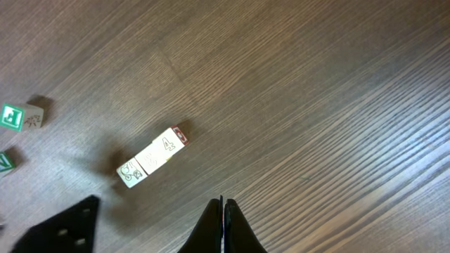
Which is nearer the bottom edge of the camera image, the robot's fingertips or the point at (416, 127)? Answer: The robot's fingertips are nearer the bottom of the camera image than the point at (416, 127).
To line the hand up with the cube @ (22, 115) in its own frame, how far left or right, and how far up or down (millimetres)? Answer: Shift 255 millimetres left and 36 millimetres down.
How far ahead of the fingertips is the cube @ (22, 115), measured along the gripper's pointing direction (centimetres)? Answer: The cube @ (22, 115): 19.2 centimetres.
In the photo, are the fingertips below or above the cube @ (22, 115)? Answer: The fingertips appear below the cube @ (22, 115) in the photo.
